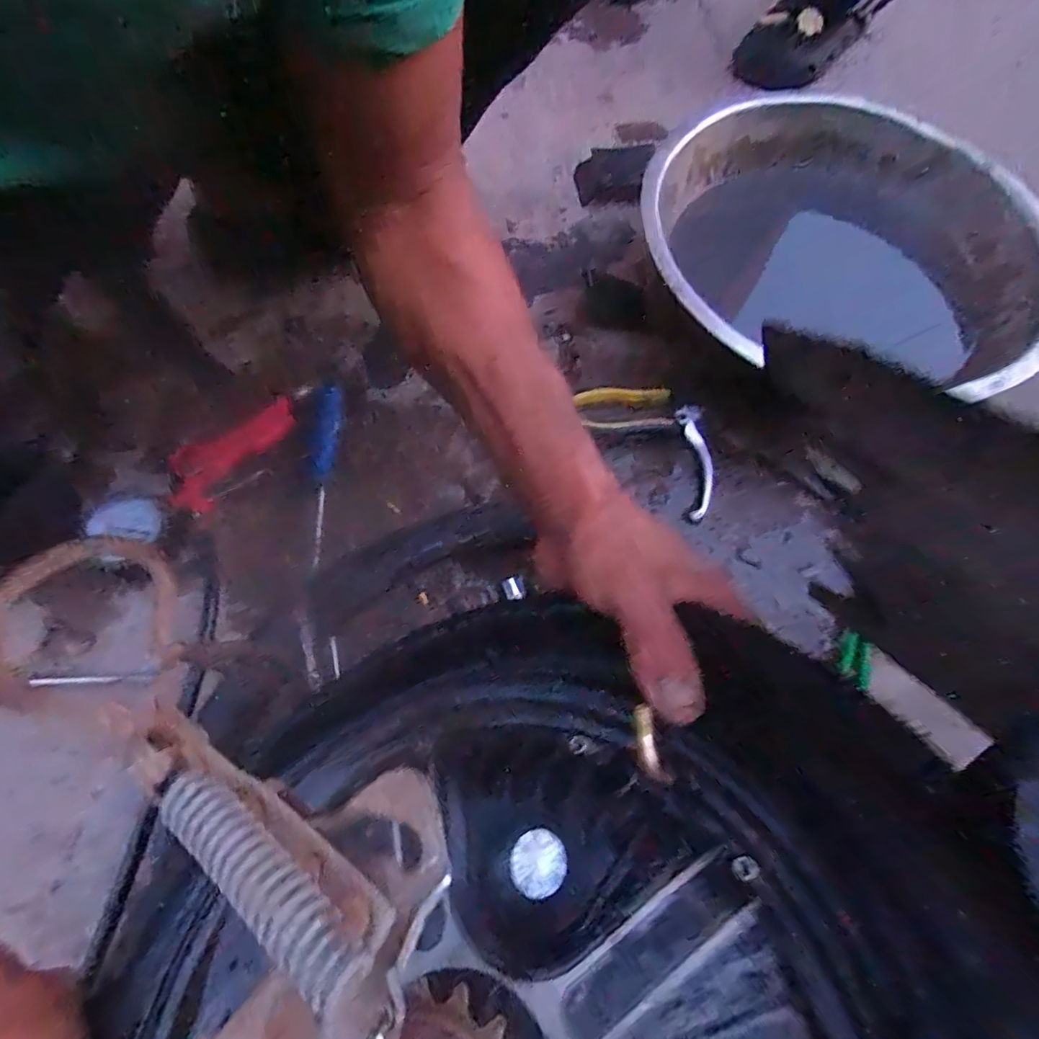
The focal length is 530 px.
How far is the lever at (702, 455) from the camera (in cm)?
47.6
